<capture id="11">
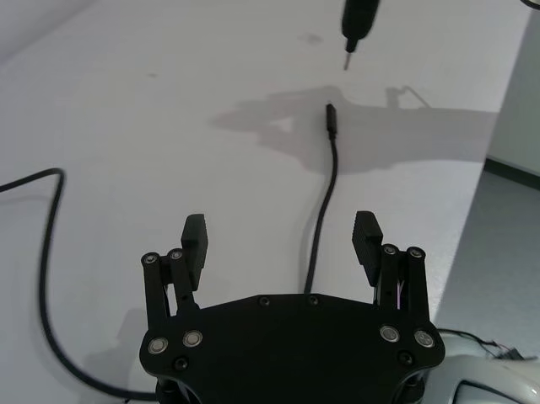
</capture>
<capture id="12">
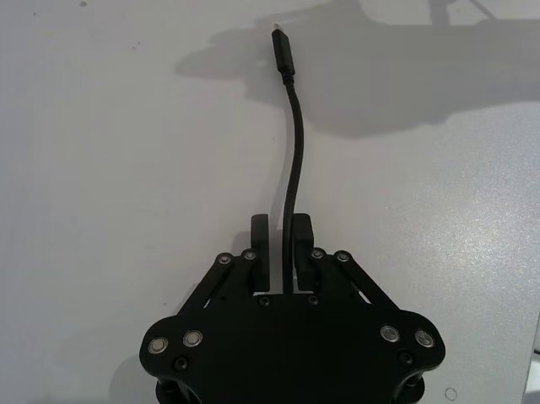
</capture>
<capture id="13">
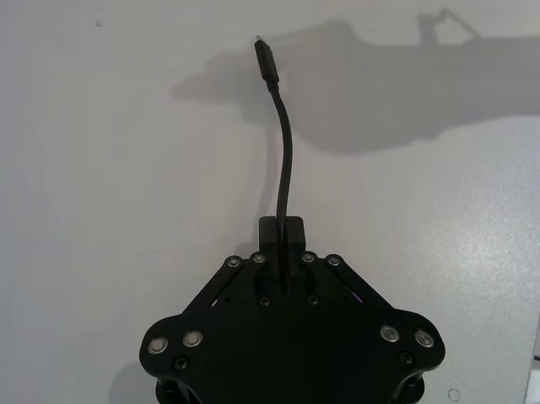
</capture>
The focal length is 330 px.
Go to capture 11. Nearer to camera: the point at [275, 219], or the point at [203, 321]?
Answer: point at [203, 321]
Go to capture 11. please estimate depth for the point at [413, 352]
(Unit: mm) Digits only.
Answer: 101
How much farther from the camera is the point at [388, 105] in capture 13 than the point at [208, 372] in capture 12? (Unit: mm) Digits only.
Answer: 113
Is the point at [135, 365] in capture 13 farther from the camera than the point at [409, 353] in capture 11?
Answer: yes
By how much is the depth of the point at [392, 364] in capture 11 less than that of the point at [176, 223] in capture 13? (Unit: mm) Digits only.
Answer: 99
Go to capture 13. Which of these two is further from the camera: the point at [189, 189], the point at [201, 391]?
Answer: point at [189, 189]
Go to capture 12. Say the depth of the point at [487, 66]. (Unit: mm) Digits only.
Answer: 195
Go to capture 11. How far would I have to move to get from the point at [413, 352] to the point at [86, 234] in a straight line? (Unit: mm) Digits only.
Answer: 325
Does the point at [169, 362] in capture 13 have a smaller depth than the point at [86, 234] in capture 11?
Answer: yes
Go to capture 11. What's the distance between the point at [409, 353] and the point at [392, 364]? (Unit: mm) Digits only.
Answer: 8
